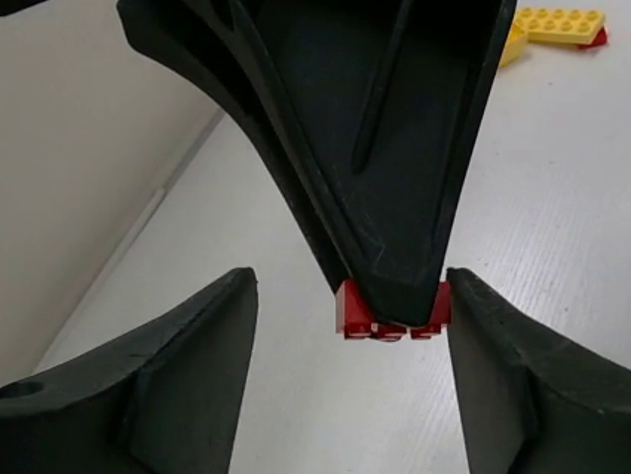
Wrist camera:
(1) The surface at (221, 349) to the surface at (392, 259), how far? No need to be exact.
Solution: 4 centimetres
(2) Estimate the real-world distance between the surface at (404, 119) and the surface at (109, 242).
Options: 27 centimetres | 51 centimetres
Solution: 51 centimetres
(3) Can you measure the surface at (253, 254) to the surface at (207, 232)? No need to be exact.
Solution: 6 centimetres
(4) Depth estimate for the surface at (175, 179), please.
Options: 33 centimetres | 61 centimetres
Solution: 61 centimetres
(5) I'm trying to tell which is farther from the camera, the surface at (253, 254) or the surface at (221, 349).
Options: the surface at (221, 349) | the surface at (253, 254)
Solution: the surface at (253, 254)
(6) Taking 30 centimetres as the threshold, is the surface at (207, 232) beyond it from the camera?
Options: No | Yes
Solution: Yes
